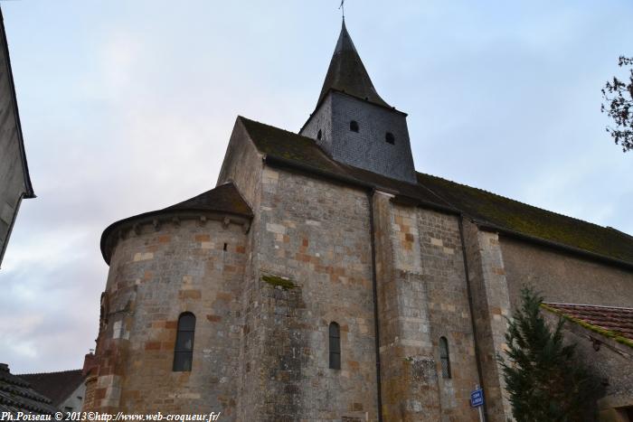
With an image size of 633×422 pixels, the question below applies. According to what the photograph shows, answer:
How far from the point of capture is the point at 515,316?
1003cm

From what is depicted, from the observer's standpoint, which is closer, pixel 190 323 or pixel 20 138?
pixel 20 138

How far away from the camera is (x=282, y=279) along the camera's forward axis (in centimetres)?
1245

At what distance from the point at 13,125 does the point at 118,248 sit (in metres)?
5.80

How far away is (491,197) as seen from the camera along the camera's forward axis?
2203 centimetres

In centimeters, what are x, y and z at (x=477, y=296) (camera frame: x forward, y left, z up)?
(1485, -474, -253)

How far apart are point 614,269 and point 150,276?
16.8m

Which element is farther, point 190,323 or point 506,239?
point 506,239

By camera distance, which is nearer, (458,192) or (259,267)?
(259,267)

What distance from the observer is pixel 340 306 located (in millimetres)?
13156

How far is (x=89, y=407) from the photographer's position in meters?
11.8

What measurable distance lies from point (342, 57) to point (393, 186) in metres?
8.48

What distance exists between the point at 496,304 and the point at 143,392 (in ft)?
31.9

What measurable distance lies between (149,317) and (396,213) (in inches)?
286

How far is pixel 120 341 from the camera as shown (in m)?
12.2

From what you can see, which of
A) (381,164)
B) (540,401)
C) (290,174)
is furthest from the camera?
(381,164)

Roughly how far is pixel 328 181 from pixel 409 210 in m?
2.52

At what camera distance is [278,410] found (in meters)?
10.9

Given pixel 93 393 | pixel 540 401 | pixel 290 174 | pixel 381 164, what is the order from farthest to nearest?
pixel 381 164 > pixel 290 174 > pixel 93 393 > pixel 540 401

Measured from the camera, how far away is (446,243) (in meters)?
15.6

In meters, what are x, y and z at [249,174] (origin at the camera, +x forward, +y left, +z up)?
(15.15, 2.03, 1.09)

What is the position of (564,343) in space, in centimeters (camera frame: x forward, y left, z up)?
(826, -407, -218)

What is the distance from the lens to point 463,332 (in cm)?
1442
